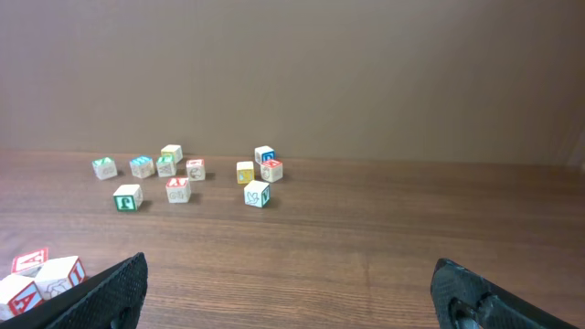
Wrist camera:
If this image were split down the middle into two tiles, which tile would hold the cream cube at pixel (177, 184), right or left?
Left.
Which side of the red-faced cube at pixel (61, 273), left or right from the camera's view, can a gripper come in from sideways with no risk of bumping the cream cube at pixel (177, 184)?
Left.
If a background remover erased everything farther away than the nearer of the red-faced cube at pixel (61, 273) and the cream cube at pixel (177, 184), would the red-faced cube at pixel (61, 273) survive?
Yes.
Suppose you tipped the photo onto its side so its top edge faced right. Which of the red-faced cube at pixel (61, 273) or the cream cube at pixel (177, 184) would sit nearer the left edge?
The red-faced cube.
